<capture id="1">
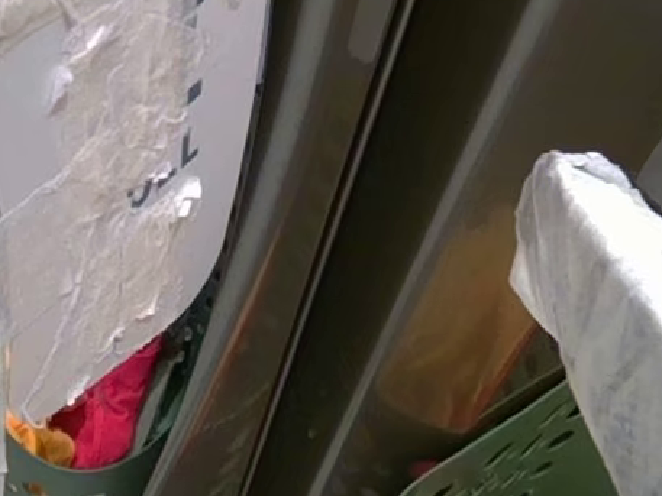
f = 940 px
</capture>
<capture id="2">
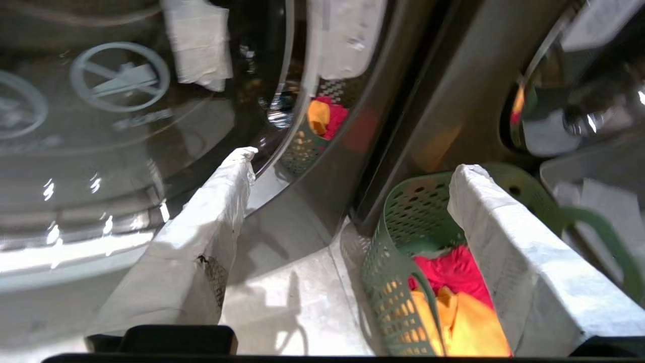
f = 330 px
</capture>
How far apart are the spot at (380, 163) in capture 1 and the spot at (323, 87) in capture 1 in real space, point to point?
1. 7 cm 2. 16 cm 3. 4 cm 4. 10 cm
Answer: 3
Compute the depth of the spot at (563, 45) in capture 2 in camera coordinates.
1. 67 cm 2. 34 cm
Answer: 2
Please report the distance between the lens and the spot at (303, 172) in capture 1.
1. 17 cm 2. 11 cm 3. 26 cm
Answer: 3
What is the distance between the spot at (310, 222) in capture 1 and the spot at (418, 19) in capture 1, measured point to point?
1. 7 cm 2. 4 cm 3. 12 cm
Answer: 1
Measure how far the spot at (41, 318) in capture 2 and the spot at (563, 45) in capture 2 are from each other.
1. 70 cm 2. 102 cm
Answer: 1
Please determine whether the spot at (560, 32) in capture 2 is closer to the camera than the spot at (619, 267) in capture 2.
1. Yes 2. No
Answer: 1
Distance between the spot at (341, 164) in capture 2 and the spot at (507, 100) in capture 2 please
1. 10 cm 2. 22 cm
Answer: 2
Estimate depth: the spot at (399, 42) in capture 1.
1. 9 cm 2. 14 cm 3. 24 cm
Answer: 3
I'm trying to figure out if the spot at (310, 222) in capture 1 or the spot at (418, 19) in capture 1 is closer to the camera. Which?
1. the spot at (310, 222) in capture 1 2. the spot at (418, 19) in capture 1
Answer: 2
